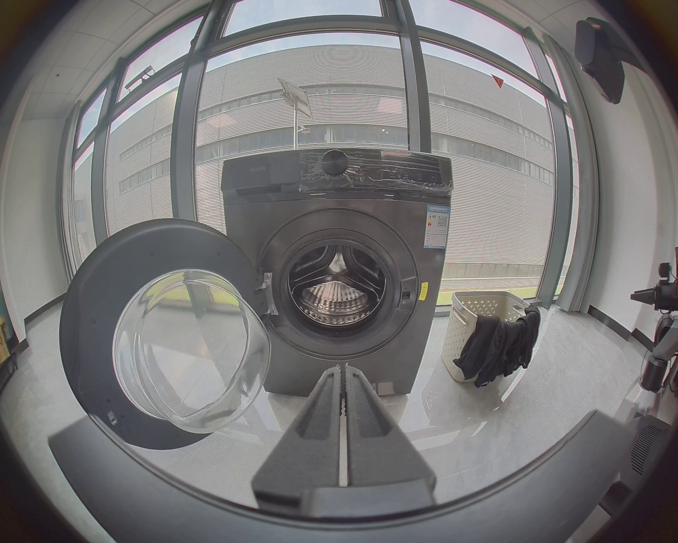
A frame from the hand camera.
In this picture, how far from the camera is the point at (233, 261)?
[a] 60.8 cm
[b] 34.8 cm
[b]
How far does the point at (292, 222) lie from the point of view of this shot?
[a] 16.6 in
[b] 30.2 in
[a]
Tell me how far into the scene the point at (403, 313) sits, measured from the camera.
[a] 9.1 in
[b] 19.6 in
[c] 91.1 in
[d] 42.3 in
[b]
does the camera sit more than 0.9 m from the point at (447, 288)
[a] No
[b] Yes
[b]
